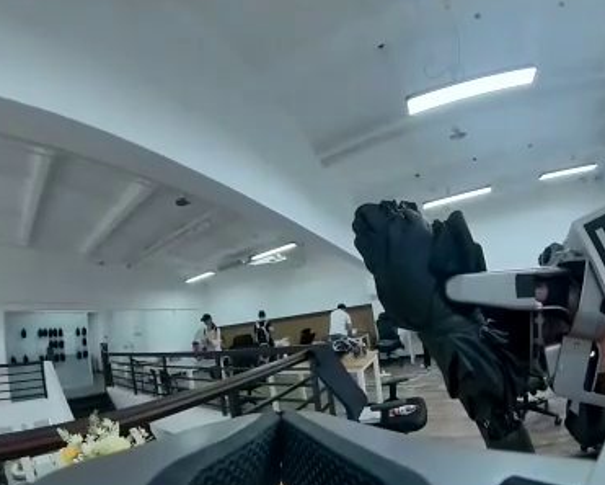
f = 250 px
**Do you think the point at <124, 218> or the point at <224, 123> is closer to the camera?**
The point at <224, 123>

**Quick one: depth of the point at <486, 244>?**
483 cm

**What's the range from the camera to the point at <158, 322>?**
549 cm

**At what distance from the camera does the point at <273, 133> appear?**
248 cm

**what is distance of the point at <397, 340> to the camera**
501 cm

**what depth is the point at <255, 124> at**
219 cm

